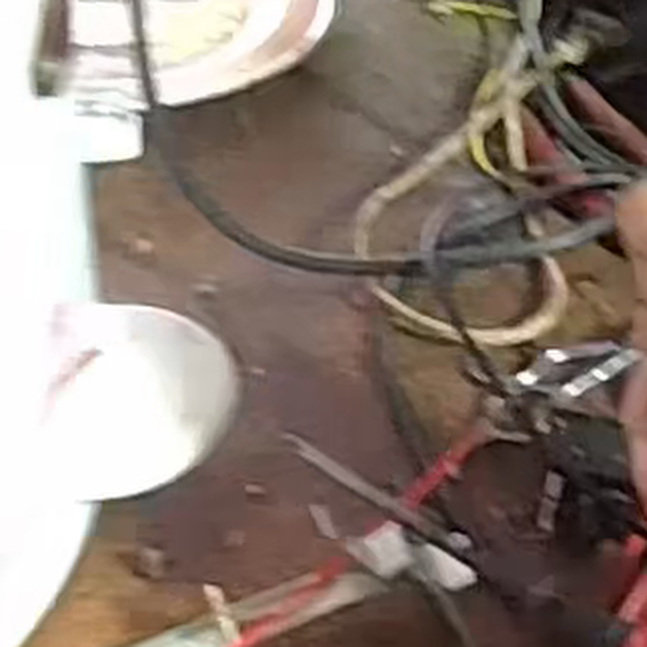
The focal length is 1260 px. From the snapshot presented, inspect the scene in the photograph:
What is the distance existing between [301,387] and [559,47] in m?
0.22

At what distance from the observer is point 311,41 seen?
553mm

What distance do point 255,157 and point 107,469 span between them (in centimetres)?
19.5

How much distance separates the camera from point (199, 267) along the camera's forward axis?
46.8 centimetres

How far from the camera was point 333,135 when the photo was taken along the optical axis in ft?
1.73

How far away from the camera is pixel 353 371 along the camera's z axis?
429 mm

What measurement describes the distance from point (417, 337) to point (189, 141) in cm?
13.6

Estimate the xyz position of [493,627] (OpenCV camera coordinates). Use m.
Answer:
(0.049, 0.085, 0.367)

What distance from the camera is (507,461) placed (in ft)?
1.31

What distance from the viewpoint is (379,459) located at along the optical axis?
403 millimetres

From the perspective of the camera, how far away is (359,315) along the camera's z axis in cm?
44.6

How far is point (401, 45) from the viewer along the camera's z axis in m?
0.58

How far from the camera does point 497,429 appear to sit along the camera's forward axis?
407 millimetres

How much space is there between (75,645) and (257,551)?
54mm

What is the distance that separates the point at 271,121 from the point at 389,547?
234mm

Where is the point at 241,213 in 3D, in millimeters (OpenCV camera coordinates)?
(-31, -42, 486)

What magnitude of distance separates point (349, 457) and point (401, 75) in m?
0.22

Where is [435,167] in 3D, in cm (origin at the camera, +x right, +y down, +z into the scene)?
(4.4, -6.1, 48.9)
